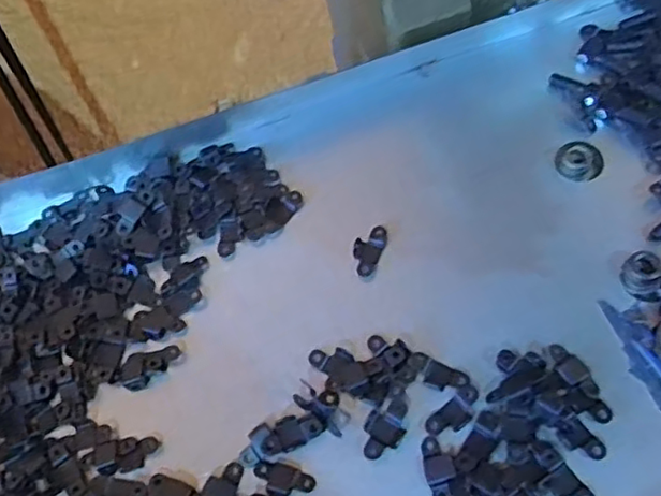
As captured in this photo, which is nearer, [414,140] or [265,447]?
[265,447]

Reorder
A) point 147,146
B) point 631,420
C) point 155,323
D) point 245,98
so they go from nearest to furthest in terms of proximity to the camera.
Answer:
point 631,420
point 155,323
point 147,146
point 245,98

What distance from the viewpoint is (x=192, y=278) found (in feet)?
1.43

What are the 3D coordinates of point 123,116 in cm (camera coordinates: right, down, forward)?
(-40.1, -25.5, 134.2)

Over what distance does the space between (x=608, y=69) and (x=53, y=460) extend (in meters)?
0.42

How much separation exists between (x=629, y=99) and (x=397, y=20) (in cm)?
15.6

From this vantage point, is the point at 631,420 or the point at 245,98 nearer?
the point at 631,420

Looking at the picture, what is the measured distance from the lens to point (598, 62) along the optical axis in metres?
0.46

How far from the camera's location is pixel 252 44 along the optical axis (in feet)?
4.16

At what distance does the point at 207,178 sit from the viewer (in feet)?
1.51

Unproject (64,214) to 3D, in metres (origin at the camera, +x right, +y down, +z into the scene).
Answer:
(-0.180, -0.023, 0.469)

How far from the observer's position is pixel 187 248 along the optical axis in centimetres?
44.3

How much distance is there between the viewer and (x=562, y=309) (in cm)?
39.6

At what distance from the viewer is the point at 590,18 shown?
18.96 inches

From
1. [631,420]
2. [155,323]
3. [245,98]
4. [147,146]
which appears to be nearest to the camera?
[631,420]

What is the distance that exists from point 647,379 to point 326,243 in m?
0.20

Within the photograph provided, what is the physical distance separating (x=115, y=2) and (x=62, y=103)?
9.70 inches

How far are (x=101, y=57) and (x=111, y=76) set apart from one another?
0.164ft

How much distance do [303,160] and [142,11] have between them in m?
0.82

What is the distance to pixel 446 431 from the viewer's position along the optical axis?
372 mm

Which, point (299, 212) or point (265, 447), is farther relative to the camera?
point (299, 212)

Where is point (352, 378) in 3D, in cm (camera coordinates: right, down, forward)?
(1.2, 7.3, 39.0)

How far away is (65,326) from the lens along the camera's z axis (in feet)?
1.40
